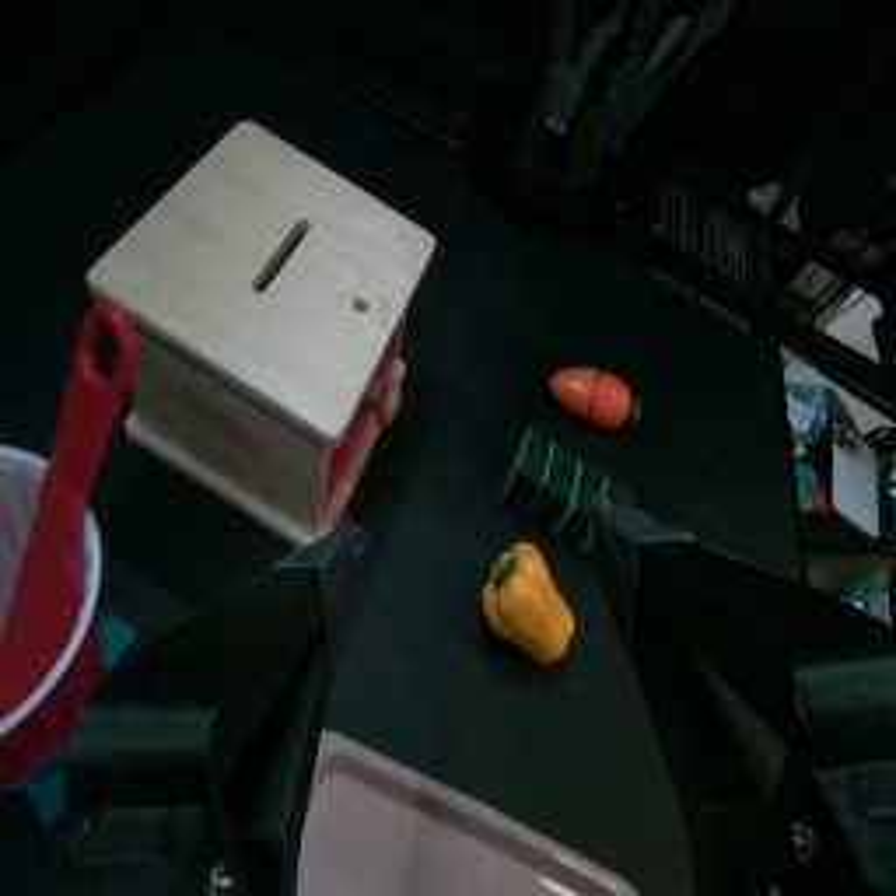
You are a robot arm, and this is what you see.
<question>To tow the yellow pepper at (523, 603) over to the red spoon at (43, 617), which way should the robot drag it, left or right?</question>
<answer>left</answer>
<question>Suppose the picture is reflected across a vertical line. Would the yellow pepper at (523, 603) then sit to the left or right of the red spoon at (43, 617)?</question>
<answer>left</answer>
